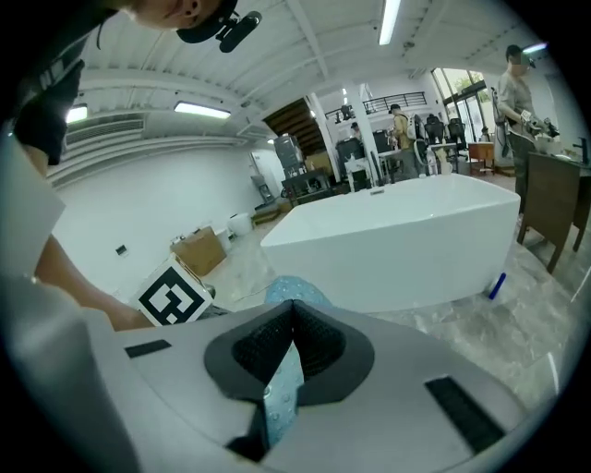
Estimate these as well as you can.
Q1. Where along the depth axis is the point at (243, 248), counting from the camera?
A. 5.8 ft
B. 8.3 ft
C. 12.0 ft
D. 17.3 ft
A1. B.

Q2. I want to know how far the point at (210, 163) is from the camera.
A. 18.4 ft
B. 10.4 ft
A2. B.

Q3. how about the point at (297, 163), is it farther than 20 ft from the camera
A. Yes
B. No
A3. B.

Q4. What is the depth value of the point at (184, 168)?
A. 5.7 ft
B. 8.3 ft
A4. B.

